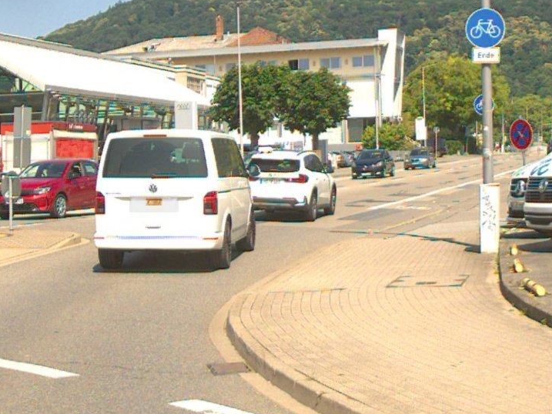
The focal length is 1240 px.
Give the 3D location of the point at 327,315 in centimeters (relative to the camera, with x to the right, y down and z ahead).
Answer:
(49, 99, 1198)

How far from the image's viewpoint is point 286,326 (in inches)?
442

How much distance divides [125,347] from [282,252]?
33.1 feet

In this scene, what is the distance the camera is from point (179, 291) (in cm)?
1565

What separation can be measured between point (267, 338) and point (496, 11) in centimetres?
1018

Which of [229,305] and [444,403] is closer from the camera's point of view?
[444,403]

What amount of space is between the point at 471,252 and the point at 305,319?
8.08 metres

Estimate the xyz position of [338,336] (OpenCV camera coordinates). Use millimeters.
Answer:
(521, 1038, 10555)

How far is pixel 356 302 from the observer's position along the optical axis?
42.2 feet

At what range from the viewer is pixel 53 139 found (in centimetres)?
5090

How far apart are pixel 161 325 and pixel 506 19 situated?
9.08 metres

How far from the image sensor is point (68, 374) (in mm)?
9549

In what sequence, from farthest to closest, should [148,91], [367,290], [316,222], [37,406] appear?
[148,91], [316,222], [367,290], [37,406]

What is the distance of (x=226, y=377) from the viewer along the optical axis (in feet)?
31.0

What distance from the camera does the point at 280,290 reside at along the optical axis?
1518 centimetres

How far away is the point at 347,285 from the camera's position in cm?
1505

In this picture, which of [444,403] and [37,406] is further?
[37,406]

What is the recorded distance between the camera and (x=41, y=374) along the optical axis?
9519 millimetres

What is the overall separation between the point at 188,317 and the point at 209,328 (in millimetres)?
940

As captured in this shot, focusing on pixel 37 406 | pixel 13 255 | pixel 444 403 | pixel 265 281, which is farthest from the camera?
pixel 13 255

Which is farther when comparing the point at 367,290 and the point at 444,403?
the point at 367,290

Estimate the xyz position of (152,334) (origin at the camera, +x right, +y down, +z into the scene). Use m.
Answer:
(-1.18, 1.16, 11.84)

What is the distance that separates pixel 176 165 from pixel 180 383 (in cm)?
839
